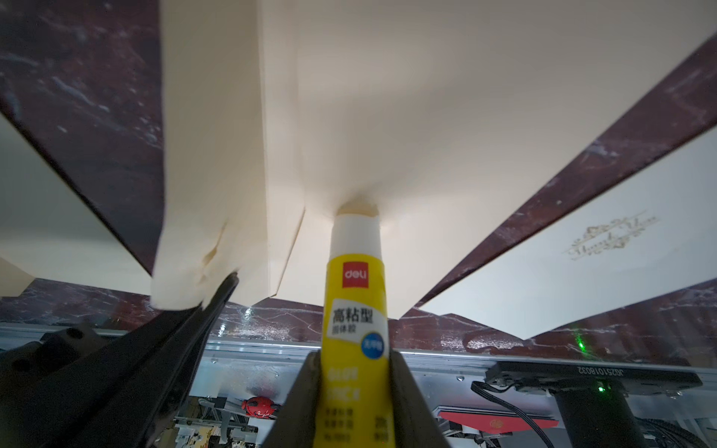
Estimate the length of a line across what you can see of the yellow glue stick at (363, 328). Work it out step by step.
True size ≈ 2.3 cm
Opposite edges: (322, 328), (387, 329)
Size in the image = √((387 - 322)² + (329 - 328)²) = 65 px
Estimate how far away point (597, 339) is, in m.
0.224
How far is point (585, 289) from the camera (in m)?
0.156
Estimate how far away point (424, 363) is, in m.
0.316
